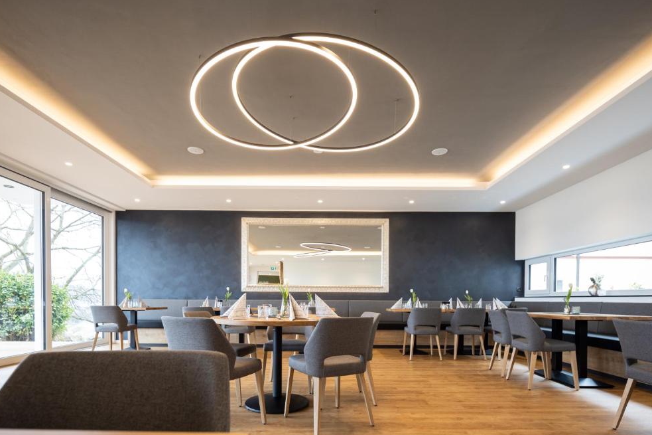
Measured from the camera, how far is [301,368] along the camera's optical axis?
3.28 m

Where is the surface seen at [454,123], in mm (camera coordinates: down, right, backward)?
(-1063, 1461, -4927)

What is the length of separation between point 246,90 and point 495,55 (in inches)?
87.8

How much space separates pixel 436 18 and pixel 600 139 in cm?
277

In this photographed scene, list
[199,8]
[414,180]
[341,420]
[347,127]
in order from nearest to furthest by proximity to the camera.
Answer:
[199,8] → [341,420] → [347,127] → [414,180]

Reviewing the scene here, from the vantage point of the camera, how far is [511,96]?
165 inches

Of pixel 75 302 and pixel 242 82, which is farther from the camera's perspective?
pixel 75 302

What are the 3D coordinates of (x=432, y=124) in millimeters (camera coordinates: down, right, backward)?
(-1062, 1220, -4956)

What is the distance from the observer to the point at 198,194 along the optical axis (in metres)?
7.68

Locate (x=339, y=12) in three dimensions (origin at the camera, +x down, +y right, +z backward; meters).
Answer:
(-1.42, 0.10, -2.99)

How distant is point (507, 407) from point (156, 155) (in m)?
5.27

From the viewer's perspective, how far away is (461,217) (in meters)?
9.04

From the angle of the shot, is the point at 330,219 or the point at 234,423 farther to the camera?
the point at 330,219

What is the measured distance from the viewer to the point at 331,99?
14.3 feet

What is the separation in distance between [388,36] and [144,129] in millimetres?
3188

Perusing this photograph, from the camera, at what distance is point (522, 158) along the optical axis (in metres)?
5.99

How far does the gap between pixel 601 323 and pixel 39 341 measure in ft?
25.8

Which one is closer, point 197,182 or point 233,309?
point 233,309

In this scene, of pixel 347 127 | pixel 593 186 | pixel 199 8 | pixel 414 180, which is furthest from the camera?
pixel 414 180

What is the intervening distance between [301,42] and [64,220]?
6.49m

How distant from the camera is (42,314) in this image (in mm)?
6432

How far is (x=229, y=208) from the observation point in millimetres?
8906

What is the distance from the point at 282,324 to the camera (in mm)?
3521
